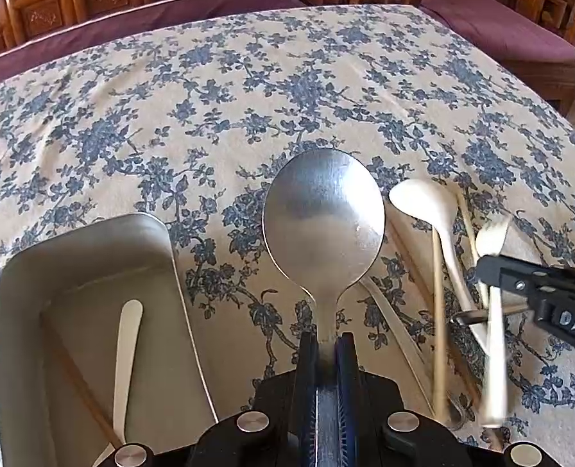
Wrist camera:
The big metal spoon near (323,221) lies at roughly 14.2 centimeters from the camera.
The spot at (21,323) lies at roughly 21.2 centimeters from the camera.
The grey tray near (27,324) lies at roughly 21.9 centimeters from the camera.
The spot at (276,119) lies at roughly 37.9 centimeters from the camera.
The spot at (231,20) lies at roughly 56.8 centimeters from the camera.
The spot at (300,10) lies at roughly 60.2 centimeters from the camera.
